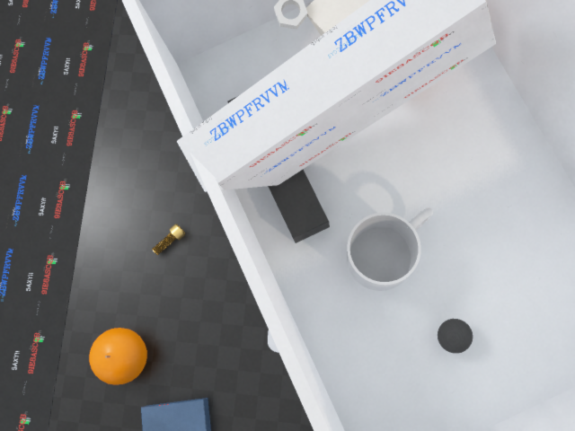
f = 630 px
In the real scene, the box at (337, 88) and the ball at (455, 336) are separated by 331 mm, point to point.
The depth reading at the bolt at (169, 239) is 783 mm.
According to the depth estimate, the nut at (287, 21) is 683 mm from the camera.
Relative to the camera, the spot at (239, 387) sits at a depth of 752 mm.
